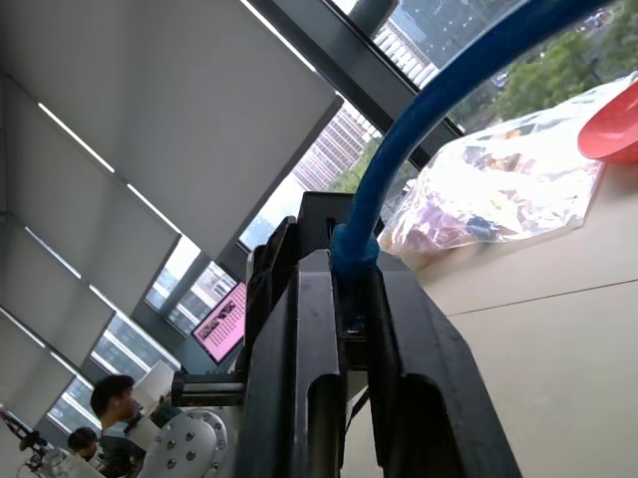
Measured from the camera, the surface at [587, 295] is 310 mm away.
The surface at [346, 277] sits 82 mm from the camera.
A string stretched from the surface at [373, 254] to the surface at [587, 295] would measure 312 mm.
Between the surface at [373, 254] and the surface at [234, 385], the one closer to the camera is the surface at [373, 254].
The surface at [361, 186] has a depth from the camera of 74 mm.
